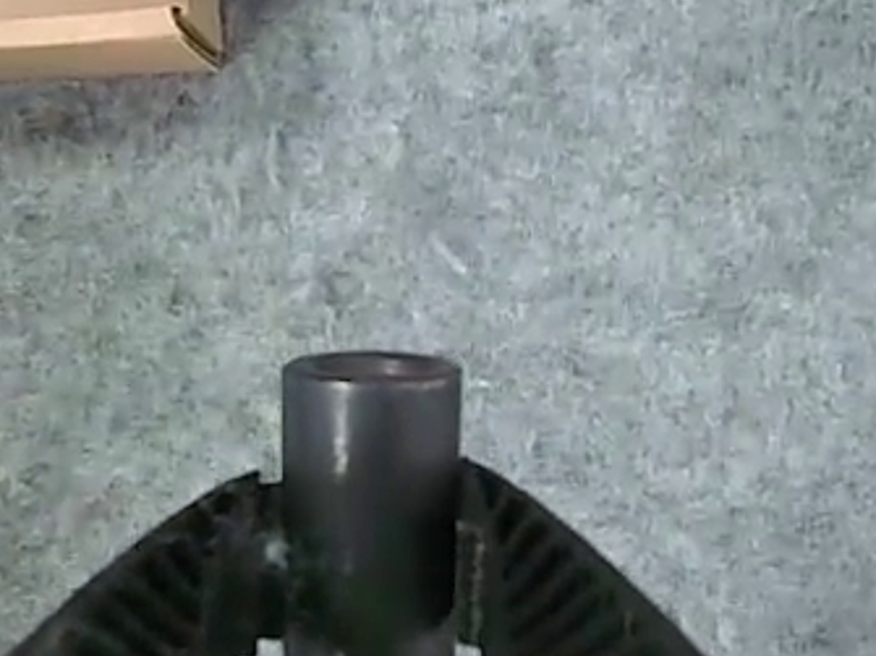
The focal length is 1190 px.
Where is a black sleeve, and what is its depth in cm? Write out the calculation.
Position in the image: (367, 427)
Opposite edges: (283, 535), (456, 535)
Apparent span = 456 - 283 = 173 px
Actual span: about 1.8 cm
Depth = focal length * actual span / apparent span = 1190 * 1.8 / 173 = 12.4 cm
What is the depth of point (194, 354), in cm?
26.2
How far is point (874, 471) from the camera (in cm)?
26.0
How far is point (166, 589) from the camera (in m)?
0.112
